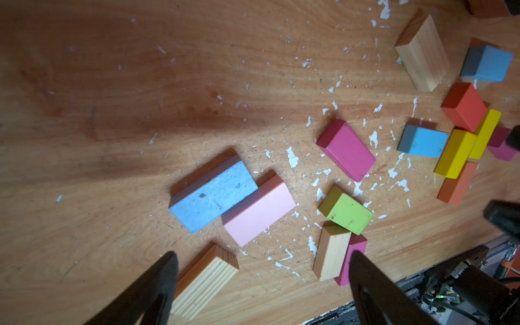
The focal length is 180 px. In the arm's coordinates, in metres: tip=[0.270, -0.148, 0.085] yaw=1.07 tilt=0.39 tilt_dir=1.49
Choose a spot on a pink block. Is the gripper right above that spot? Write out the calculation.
Pink block: at (266, 205)
Going straight down, the gripper lands at: (238, 204)
Gap right in the image ≈ 0.023 m
Gap up in the image ≈ -0.005 m
Image right, in the arm's axes = (cos(yaw), sin(yaw)) = (cos(1.07), sin(1.07)) = (0.480, 0.877)
Image up, in the arm's axes = (-sin(yaw), cos(yaw)) = (-0.877, 0.480)
Move = gap right × image right + gap up × image up = 0.023 × (0.480, 0.877) + (-0.005) × (-0.877, 0.480) = (0.015, 0.018) m
Goal = tip + move = (0.270, -0.148) + (0.015, 0.018) = (0.285, -0.130) m
Distance to move = √(0.015² + 0.018²) = 0.023 m
Lined up (within 0.02 m)? 0.023 ≥ 0.02, so no
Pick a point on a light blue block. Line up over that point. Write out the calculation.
Light blue block: at (212, 195)
Going straight down, the gripper lands at: (238, 204)
Gap right in the image ≈ -0.019 m
Gap up in the image ≈ 0.011 m
Image right, in the arm's axes = (cos(yaw), sin(yaw)) = (cos(1.07), sin(1.07)) = (0.480, 0.877)
Image up, in the arm's axes = (-sin(yaw), cos(yaw)) = (-0.877, 0.480)
Move = gap right × image right + gap up × image up = -0.019 × (0.480, 0.877) + 0.011 × (-0.877, 0.480) = (-0.019, -0.011) m
Goal = tip + move = (0.270, -0.148) + (-0.019, -0.011) = (0.251, -0.159) m
Distance to move = √((-0.019)² + (-0.011)²) = 0.022 m
Lined up to begin with (within 0.02 m)? 0.022 ≥ 0.02, so no
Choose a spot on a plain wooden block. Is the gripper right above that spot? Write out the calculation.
Plain wooden block: at (419, 48)
Going straight down, the gripper lands at: (238, 204)
Gap right in the image ≈ 0.168 m
Gap up in the image ≈ 0.114 m
Image right, in the arm's axes = (cos(yaw), sin(yaw)) = (cos(1.07), sin(1.07)) = (0.480, 0.877)
Image up, in the arm's axes = (-sin(yaw), cos(yaw)) = (-0.877, 0.480)
Move = gap right × image right + gap up × image up = 0.168 × (0.480, 0.877) + 0.114 × (-0.877, 0.480) = (-0.019, 0.202) m
Goal = tip + move = (0.270, -0.148) + (-0.019, 0.202) = (0.251, 0.054) m
Distance to move = √((-0.019)² + 0.202²) = 0.203 m
Lined up (within 0.02 m)? 0.203 ≥ 0.02, so no
